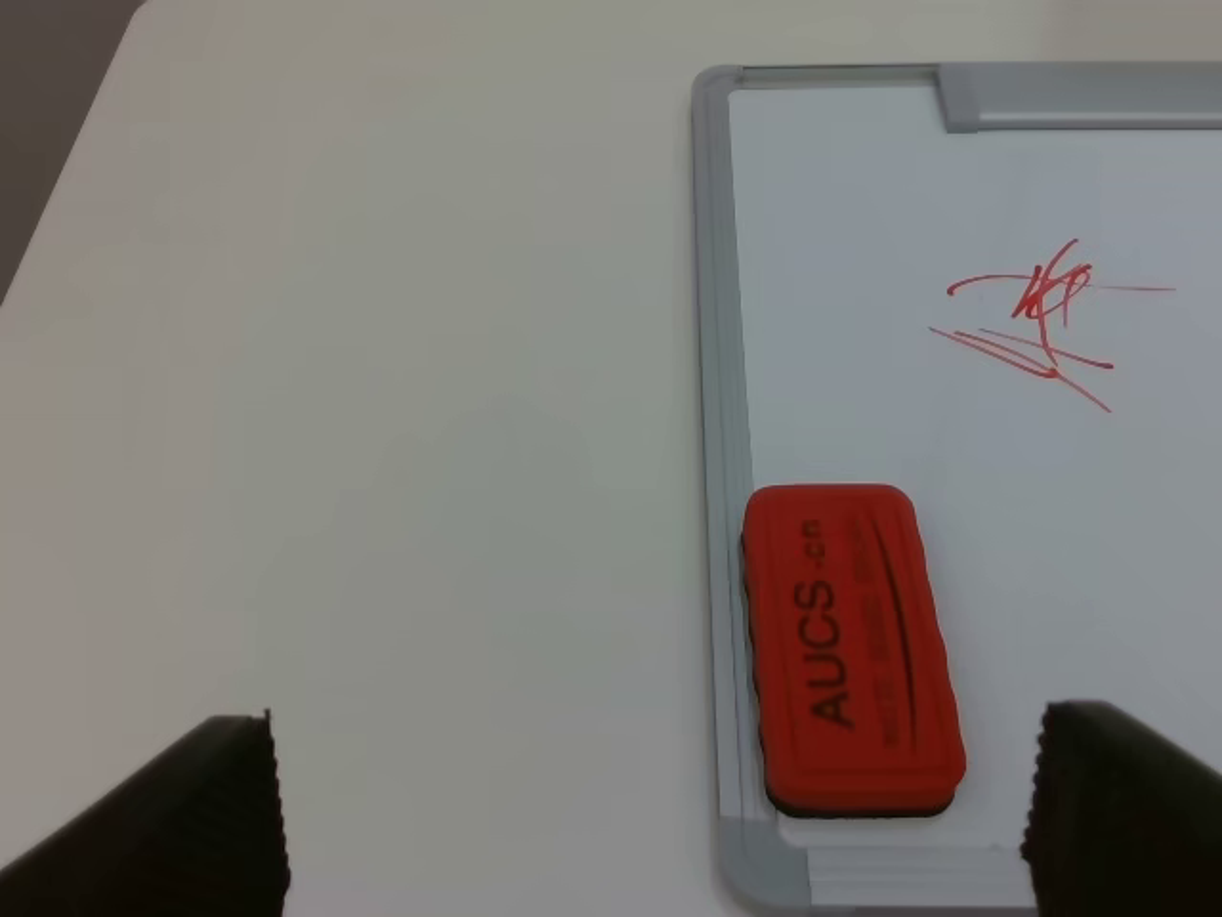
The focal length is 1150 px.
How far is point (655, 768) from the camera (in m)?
0.332
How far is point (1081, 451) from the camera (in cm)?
40.4
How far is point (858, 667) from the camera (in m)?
0.332
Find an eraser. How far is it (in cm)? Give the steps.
Pixel: (844, 652)
Edges: (753, 661), (941, 642)
Size in pixels = √((941 - 753)² + (661 - 642)²) = 189 px
Actual size ≈ 5.5 cm
Depth = focal length · actual size / size in pixels = 1150 · 5.5 / 189 = 33.5 cm
